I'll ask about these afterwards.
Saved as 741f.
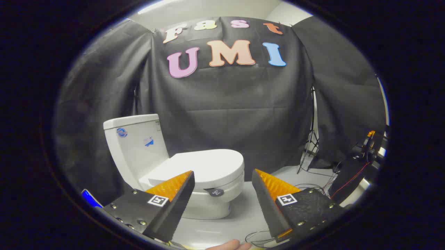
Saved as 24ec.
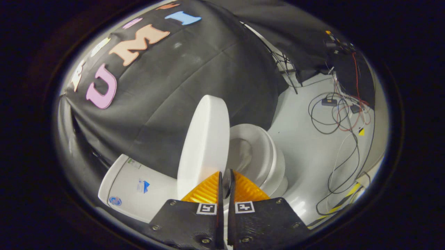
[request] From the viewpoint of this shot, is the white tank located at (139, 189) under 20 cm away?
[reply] no
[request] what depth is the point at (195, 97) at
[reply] 62.2 cm
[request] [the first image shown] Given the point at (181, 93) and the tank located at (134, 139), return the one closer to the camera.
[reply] the tank located at (134, 139)
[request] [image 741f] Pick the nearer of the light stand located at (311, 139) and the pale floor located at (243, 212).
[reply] the pale floor
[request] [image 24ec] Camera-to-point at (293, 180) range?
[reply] 44.3 cm
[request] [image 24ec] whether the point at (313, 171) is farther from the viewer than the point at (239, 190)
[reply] yes
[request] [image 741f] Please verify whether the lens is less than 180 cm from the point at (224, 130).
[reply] yes
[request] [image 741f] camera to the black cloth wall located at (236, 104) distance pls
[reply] 81.2 cm
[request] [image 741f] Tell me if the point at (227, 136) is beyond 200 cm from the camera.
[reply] no
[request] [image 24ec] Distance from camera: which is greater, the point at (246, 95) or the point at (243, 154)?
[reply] the point at (246, 95)
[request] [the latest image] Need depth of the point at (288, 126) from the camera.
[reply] 73.2 cm
